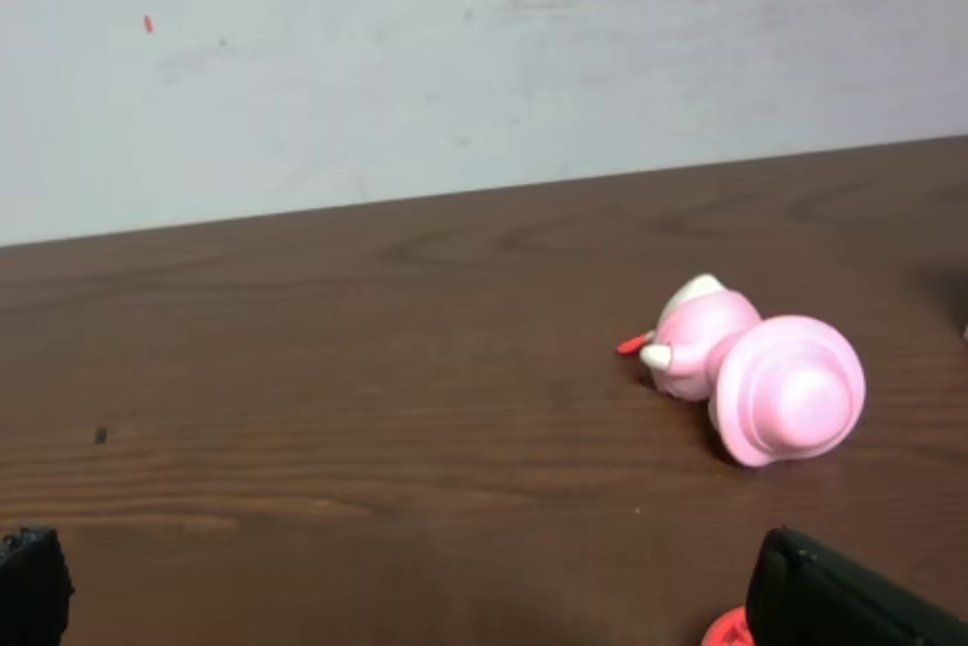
<question>I need to know whether the pink toy at (778,374) is less than 20 cm from the hand's fingertips. (Y/N)</question>
<answer>N</answer>
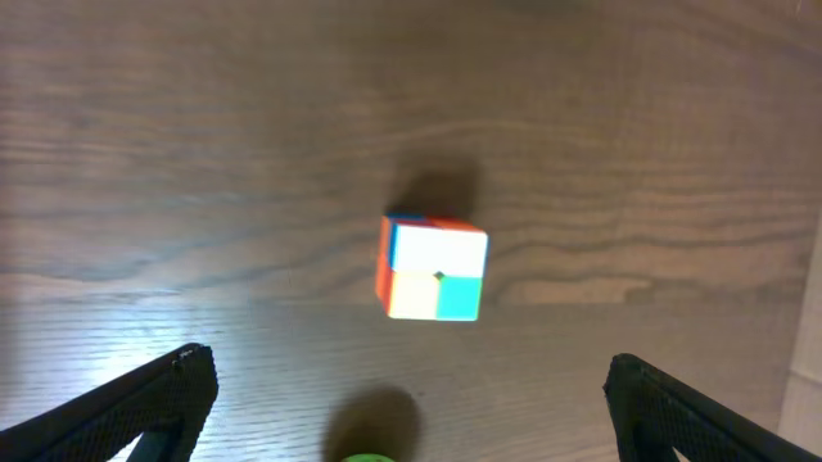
<question>I need to know whether the colourful puzzle cube is less than 30 cm from the hand's fingertips. (Y/N)</question>
<answer>Y</answer>
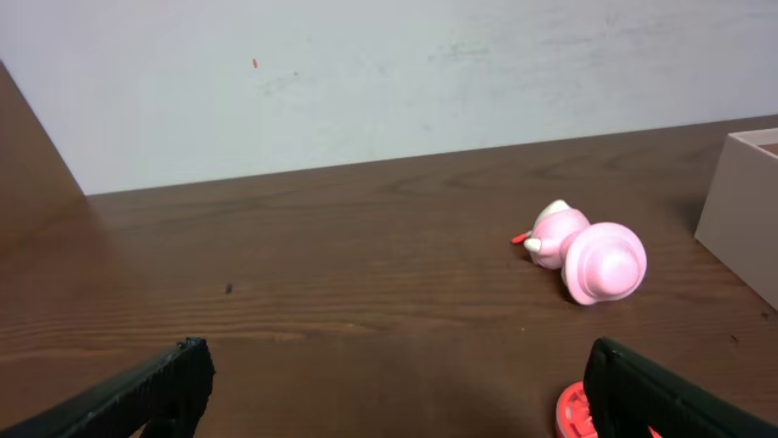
<question>I need to know whether the box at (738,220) is less than 30 cm from the hand's fingertips. (Y/N)</question>
<answer>N</answer>
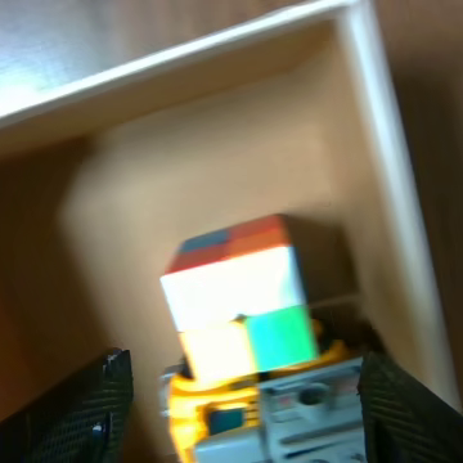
<question>I need to know whether the colourful puzzle cube at (230,281) is less than 2.9 cm from the hand's fingertips. (Y/N)</question>
<answer>N</answer>
